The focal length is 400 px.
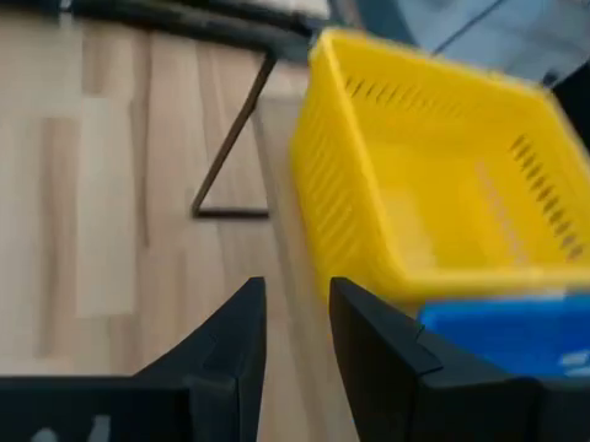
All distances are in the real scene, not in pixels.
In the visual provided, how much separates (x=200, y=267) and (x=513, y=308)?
23.0 centimetres

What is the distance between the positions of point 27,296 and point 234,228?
6.54 inches

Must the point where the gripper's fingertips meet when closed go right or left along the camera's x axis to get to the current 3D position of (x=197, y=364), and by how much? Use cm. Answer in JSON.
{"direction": "left", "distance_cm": 1.8}

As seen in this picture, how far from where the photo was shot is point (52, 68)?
1.150 feet

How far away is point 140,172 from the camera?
341mm

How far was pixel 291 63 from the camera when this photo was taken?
50.6 centimetres

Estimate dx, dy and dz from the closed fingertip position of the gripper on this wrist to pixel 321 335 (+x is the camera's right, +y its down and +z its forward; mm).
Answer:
(19, 79, 234)

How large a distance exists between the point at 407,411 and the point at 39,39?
0.440 meters

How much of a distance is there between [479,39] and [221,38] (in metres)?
2.956

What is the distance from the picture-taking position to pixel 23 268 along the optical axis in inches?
10.45

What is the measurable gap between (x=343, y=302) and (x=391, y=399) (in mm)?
27

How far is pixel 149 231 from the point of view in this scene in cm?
31.9

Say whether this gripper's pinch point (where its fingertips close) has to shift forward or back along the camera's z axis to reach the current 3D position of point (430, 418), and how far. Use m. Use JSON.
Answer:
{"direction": "back", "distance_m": 0.052}

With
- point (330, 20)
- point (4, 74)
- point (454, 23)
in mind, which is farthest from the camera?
point (454, 23)

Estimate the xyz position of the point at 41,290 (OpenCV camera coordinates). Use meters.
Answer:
(-0.176, 0.048, 0.264)

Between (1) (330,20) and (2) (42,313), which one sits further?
(1) (330,20)

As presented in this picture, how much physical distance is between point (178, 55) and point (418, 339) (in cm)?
43.4

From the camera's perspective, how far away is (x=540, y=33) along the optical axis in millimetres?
3394

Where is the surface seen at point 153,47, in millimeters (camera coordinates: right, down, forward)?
(-152, -185, 416)

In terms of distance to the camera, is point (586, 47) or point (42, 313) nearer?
point (42, 313)

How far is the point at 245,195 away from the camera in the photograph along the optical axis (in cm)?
37.8

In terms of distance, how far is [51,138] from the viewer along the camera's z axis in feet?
1.046

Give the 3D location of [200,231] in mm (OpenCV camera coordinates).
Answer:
(-81, 9, 339)

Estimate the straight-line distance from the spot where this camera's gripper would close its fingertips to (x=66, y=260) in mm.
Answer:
240

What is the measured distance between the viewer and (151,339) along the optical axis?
0.922ft

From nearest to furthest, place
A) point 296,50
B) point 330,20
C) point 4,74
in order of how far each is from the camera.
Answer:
point 4,74, point 296,50, point 330,20

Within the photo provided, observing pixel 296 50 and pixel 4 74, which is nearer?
pixel 4 74
